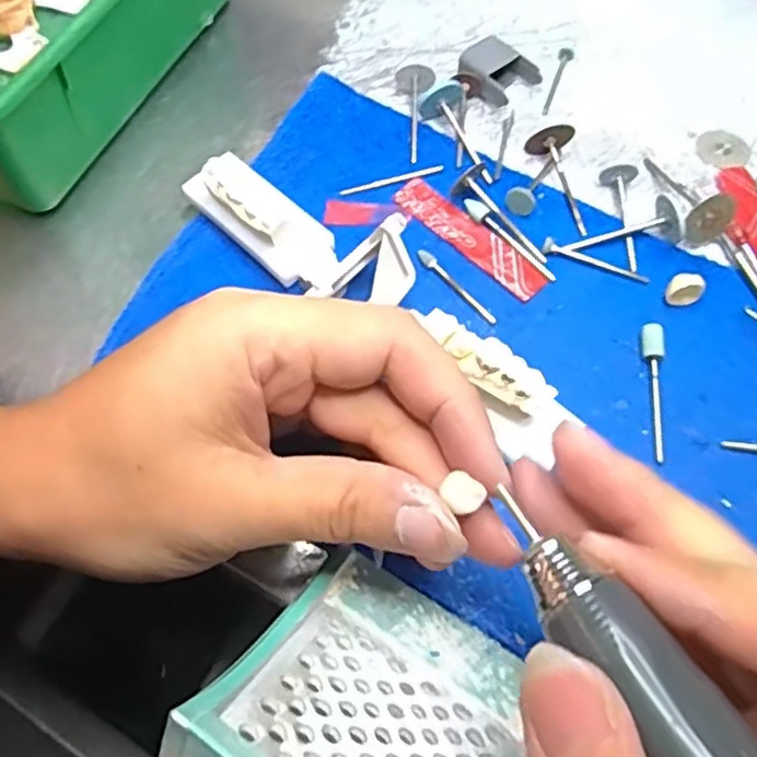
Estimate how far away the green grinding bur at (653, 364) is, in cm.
24.3
